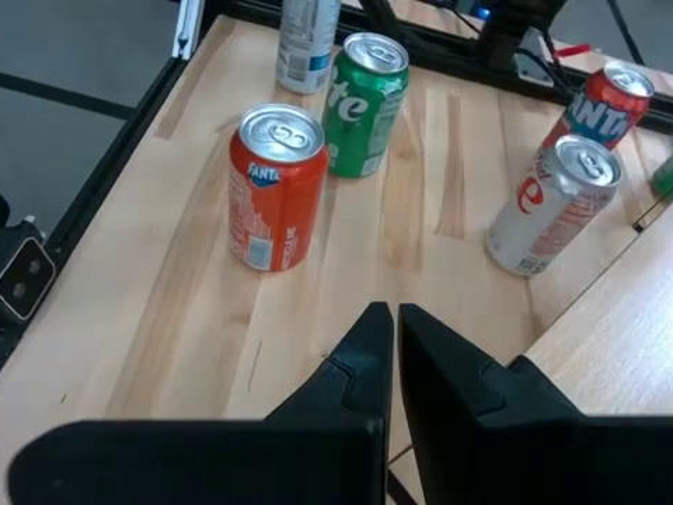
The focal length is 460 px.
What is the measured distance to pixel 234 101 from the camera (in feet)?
1.592

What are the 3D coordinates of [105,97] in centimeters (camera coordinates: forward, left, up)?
(166.7, 82.5, 55.6)

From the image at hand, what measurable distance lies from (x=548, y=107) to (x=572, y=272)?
0.281 meters

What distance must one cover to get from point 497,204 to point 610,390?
11.69 inches

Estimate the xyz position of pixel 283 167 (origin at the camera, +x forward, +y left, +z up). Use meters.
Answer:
(0.280, 0.032, 0.052)

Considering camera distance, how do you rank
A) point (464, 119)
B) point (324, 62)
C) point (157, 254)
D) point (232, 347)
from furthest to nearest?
point (464, 119)
point (324, 62)
point (157, 254)
point (232, 347)

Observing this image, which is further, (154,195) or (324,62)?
(324,62)

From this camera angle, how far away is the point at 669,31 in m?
3.081

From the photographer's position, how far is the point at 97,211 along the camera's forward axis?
376 millimetres

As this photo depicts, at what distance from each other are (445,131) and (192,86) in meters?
0.282

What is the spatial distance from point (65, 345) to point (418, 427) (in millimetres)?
299

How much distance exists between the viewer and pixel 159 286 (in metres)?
0.348

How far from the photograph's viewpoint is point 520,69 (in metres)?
0.598

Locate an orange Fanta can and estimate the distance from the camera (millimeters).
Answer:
(278, 188), 288 millimeters

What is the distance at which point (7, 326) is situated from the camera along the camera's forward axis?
301 mm

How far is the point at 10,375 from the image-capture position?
11.60 inches

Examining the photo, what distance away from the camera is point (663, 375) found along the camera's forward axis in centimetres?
20.6

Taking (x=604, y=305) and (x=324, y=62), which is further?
(x=324, y=62)
